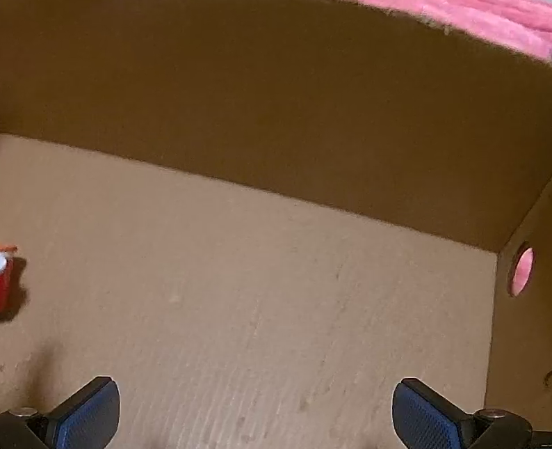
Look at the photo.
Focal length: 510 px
Looking at the surface at (x=167, y=381) and the surface at (x=76, y=127), what sits nearer the lens is the surface at (x=167, y=381).
Of the surface at (x=262, y=38) and the surface at (x=408, y=233), the more distant from the viewpoint is the surface at (x=408, y=233).
The depth at the surface at (x=125, y=137) is 287 mm.
A string stretched from the surface at (x=76, y=127) to the surface at (x=408, y=233) would measure 202 mm.
In the real scene, the surface at (x=167, y=381) and the surface at (x=262, y=38) are separated by 158 mm, point to point.
Between the surface at (x=548, y=101) and the surface at (x=521, y=232), the one lying at greater depth is the surface at (x=521, y=232).
